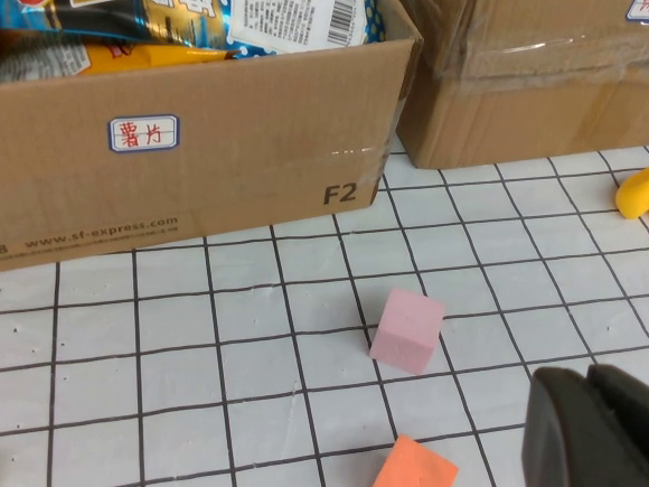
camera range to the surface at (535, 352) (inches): 17.3
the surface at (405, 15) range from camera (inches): 16.1
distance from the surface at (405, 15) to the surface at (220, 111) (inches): 5.0
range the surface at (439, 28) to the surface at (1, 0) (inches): 10.3
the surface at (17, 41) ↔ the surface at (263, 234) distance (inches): 7.7
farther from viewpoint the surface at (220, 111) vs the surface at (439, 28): surface at (439, 28)
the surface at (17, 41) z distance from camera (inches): 14.0
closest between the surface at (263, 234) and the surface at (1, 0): surface at (1, 0)
